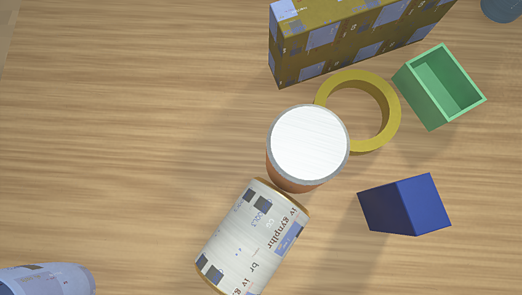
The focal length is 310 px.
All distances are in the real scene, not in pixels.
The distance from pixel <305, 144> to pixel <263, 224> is 9 centimetres.
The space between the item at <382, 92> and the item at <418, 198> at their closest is 4 centimetres.
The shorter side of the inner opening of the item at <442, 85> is 5 centimetres.
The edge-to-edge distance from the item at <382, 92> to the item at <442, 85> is 2 centimetres.
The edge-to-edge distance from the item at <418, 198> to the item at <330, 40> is 15 centimetres.
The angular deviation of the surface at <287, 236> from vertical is 46 deg.
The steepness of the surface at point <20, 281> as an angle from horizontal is 90 deg.
